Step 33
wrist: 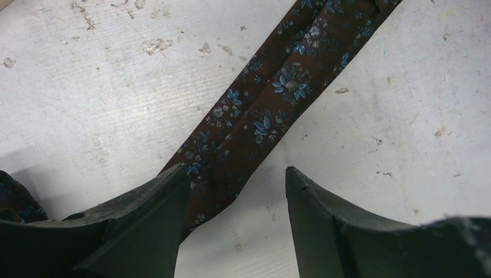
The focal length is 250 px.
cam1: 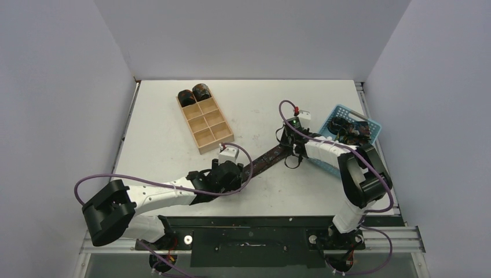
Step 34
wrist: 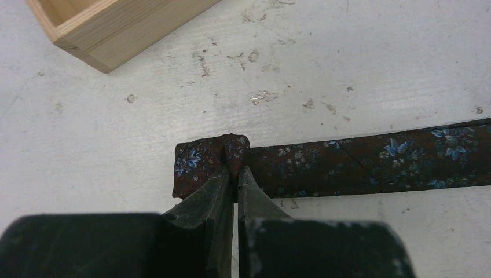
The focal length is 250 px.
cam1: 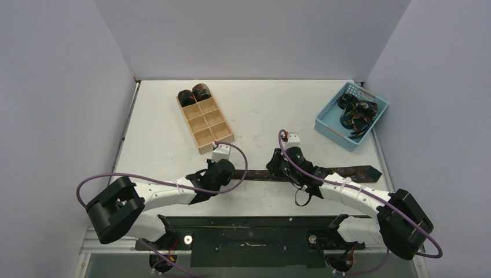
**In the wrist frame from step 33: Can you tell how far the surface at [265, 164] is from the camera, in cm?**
approximately 19.9cm

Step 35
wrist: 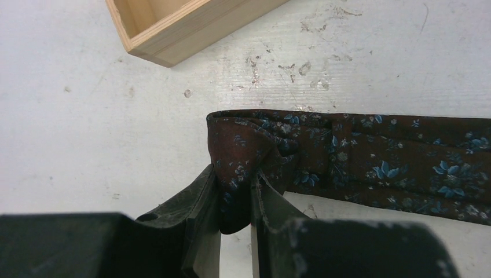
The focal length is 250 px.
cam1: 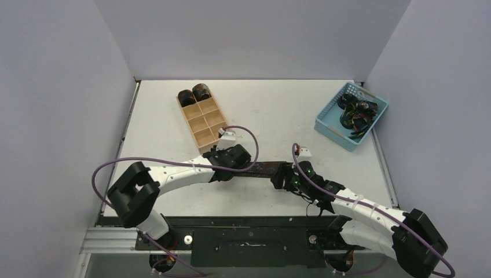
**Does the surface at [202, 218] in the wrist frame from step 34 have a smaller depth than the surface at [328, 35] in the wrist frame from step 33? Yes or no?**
yes

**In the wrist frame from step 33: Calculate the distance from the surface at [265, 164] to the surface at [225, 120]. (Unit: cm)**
approximately 4.7cm

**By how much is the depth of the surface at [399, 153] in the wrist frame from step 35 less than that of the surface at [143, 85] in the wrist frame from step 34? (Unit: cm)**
2.7cm

